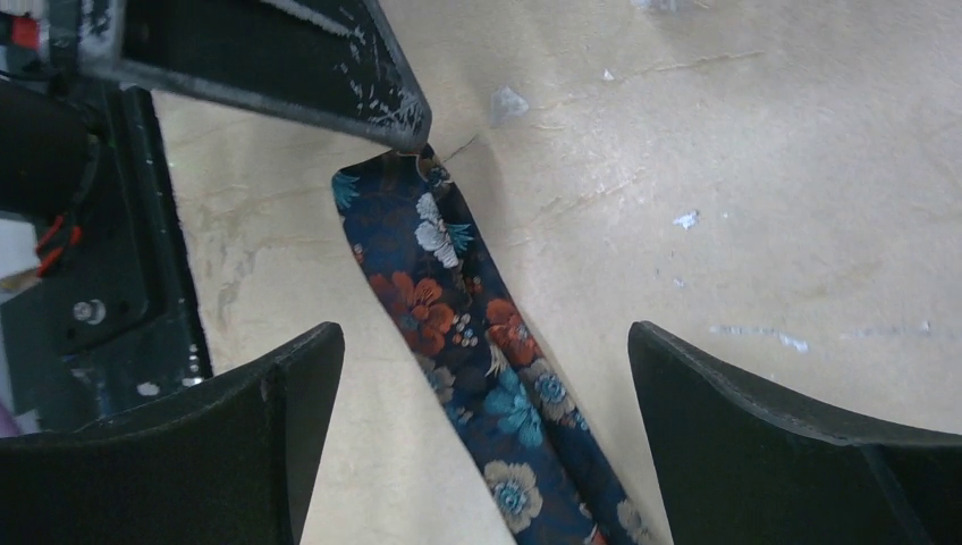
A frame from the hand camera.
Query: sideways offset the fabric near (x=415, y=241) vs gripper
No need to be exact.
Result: Left by 2 cm
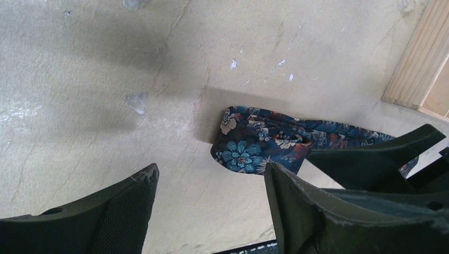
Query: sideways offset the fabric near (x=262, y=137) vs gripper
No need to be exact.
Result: Right by 4 cm
